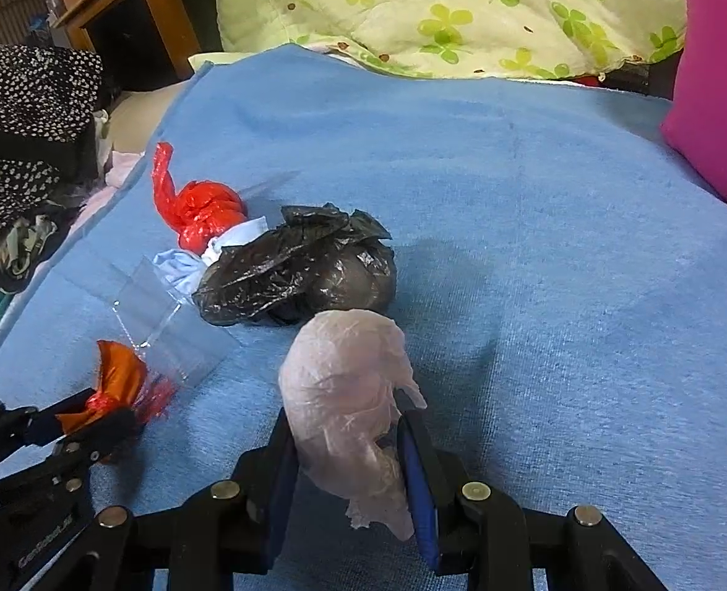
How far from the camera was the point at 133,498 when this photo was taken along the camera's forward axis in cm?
14.9

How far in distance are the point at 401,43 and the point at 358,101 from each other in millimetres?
264

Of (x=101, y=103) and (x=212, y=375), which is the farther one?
(x=101, y=103)

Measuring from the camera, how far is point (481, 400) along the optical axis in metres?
0.157

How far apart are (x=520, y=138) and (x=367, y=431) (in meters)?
0.323

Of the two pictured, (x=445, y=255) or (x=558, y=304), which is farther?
(x=445, y=255)

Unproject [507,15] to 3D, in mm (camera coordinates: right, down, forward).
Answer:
(269, -518, 523)

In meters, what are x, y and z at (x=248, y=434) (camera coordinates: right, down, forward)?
(-0.055, 0.066, 0.167)

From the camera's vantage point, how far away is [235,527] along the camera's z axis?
6.3 centimetres

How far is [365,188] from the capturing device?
29.5cm

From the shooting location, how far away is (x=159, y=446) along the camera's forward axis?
170mm

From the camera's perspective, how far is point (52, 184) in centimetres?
46.0

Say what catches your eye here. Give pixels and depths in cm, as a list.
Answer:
- crumpled white plastic wad (349,377): 9.8 cm

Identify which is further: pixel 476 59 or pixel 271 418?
pixel 476 59

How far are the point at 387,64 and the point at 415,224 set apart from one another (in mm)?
476

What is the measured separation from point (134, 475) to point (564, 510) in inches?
8.13

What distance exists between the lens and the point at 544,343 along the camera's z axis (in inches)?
6.68

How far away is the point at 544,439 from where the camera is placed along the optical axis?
0.456 ft
